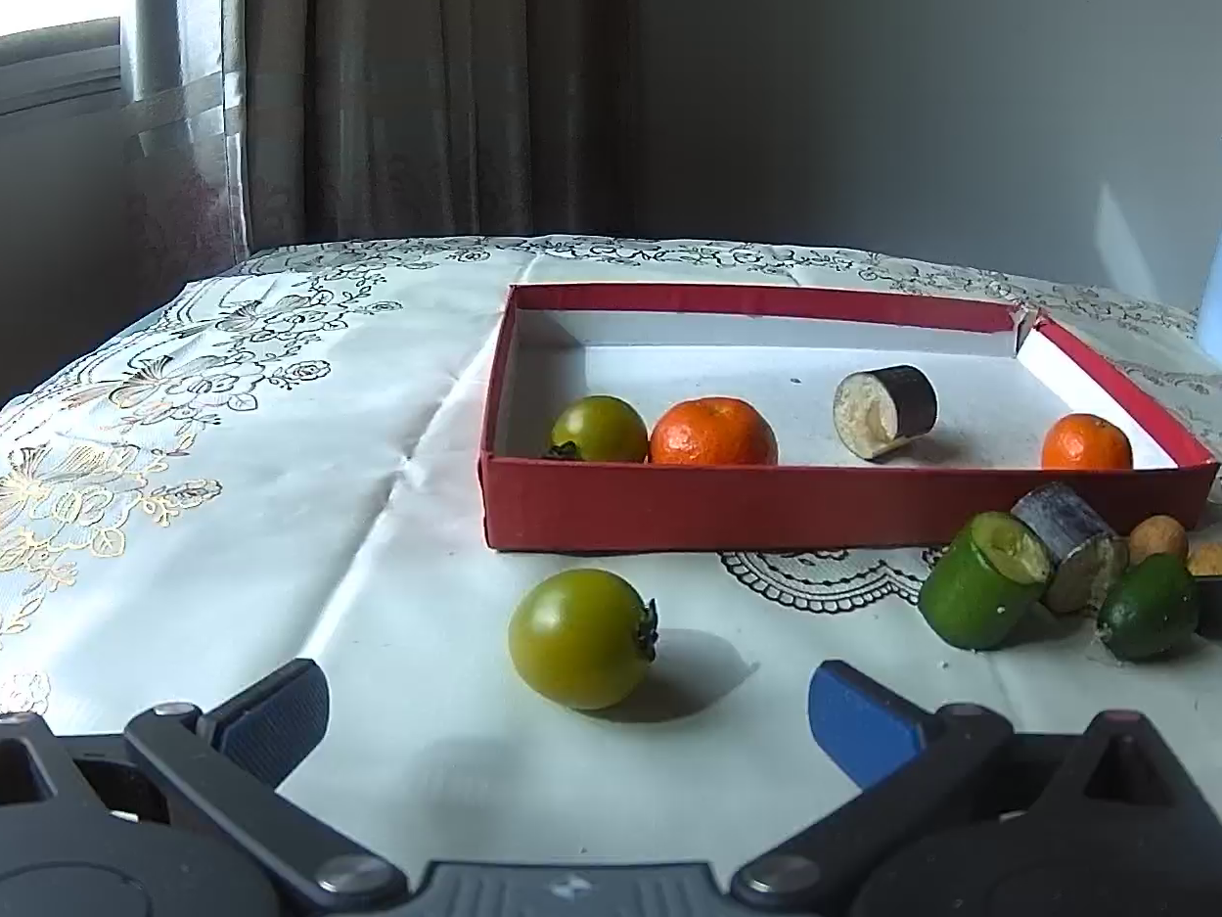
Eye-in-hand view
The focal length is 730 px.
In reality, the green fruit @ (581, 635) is 3.4 cm wide.
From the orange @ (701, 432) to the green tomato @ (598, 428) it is 3.4 cm.
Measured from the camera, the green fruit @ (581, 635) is 16.3 cm away.
